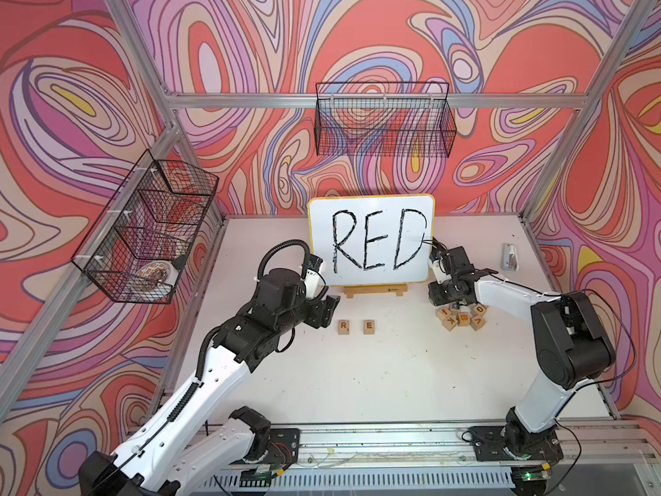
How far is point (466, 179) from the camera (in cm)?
115.7
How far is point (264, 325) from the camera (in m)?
0.55
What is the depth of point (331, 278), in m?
0.95
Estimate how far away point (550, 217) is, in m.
1.12
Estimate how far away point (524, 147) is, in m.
1.05
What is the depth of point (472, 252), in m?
1.11
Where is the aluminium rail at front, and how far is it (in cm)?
(580, 444), 66.6 cm
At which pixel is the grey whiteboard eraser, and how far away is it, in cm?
(510, 253), 108.4 cm
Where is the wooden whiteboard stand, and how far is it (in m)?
(349, 291), 0.967 m
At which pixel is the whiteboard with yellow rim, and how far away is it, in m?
(359, 239), 0.914 m
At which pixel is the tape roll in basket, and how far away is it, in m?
(162, 270), 0.739 m
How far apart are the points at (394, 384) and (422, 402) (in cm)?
8.1
